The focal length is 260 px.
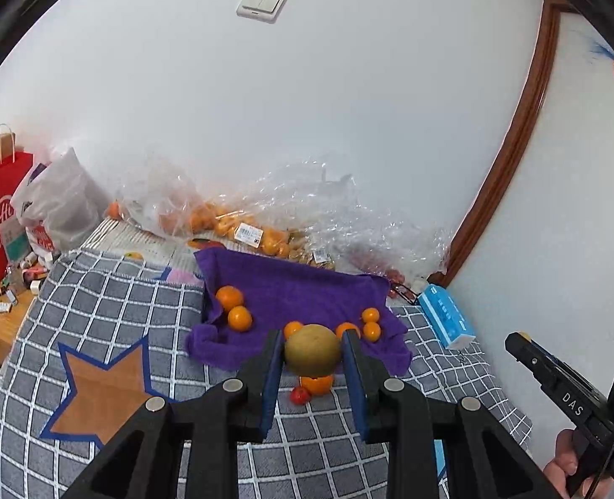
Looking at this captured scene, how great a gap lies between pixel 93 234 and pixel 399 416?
21.11 inches

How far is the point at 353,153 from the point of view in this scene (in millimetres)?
581

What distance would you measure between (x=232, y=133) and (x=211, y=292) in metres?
0.355

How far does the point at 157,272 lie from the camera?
14.51 inches

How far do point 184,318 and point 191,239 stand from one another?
209 mm

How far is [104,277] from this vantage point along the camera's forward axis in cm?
30.0

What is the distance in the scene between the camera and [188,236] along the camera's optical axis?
0.483 m

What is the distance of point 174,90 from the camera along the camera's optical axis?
427 millimetres

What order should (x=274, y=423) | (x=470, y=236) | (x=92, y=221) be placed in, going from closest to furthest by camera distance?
(x=274, y=423)
(x=92, y=221)
(x=470, y=236)

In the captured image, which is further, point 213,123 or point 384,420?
point 213,123

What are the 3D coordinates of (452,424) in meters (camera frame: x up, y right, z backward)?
(-0.053, 0.045, -0.056)

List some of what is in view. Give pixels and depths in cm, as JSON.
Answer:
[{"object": "yellow-brown round fruit", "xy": [312, 349], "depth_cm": 10.5}, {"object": "purple towel", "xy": [299, 290], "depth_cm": 47.3}, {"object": "red fruit", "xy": [299, 396], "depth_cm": 27.4}, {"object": "grey checked blanket", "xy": [118, 285], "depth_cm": 31.0}]

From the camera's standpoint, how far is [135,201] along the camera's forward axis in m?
0.386

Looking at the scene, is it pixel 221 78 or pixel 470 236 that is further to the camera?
pixel 470 236

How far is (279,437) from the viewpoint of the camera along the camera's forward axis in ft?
0.744

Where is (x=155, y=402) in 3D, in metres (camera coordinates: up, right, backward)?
(-0.047, -0.049, -0.061)

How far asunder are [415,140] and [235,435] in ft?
2.268

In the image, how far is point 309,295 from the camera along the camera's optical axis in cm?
47.1
